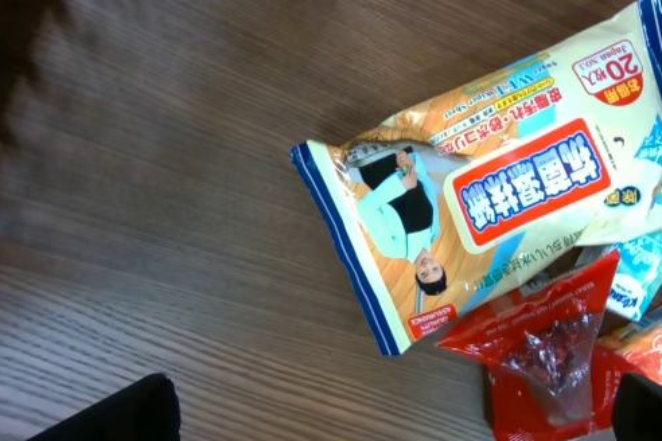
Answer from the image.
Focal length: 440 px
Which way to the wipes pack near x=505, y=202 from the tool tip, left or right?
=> right
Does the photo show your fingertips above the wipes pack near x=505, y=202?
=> no
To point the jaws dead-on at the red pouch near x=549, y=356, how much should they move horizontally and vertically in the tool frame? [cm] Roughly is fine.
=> 9 to the right / 9 down
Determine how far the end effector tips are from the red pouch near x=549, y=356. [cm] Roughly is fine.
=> 17
